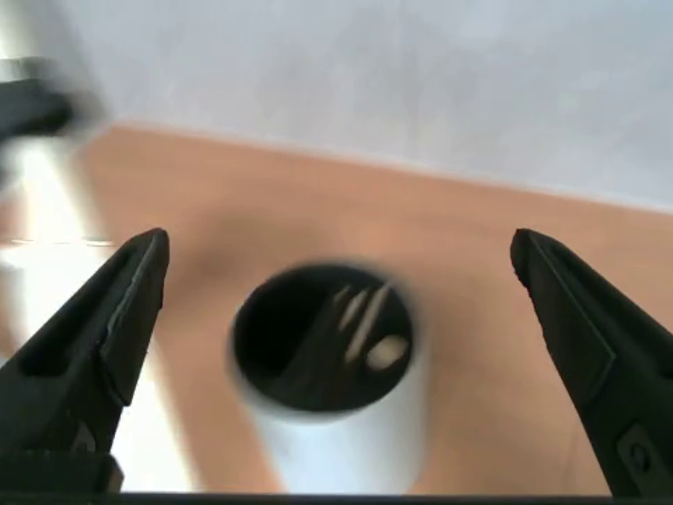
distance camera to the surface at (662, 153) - 59 centimeters
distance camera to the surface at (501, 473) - 45 centimeters
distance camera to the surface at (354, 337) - 35 centimeters
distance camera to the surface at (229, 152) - 95 centimeters
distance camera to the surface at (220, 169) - 92 centimeters
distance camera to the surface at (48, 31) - 92 centimeters
